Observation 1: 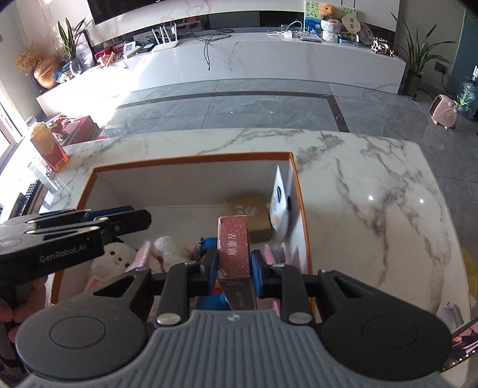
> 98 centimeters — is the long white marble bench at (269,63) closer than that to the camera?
Nope
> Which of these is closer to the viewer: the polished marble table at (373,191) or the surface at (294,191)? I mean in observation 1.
The surface at (294,191)
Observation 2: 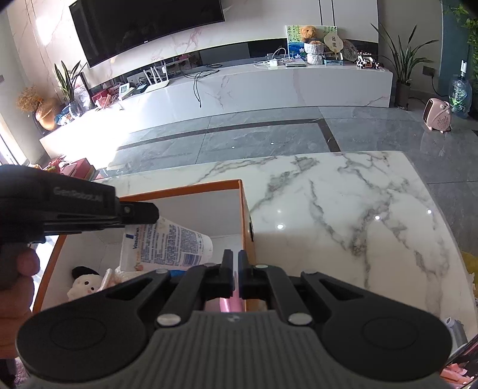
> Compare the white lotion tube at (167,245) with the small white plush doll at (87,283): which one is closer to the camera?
The white lotion tube
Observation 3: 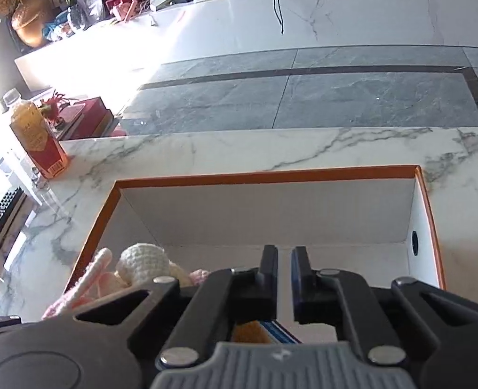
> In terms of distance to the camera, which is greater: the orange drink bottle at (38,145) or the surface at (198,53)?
The surface at (198,53)
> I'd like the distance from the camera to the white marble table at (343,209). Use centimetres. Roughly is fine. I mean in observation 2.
35 centimeters
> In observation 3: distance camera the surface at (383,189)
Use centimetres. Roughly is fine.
28 centimeters
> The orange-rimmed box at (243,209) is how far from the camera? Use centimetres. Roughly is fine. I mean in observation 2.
24 centimeters
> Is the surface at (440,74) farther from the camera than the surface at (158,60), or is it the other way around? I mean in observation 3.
The surface at (158,60)
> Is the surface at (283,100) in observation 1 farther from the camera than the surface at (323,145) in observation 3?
Yep
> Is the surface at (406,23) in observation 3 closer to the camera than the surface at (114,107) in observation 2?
Yep
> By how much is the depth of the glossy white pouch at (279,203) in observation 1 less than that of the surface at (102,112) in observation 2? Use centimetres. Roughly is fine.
127 centimeters
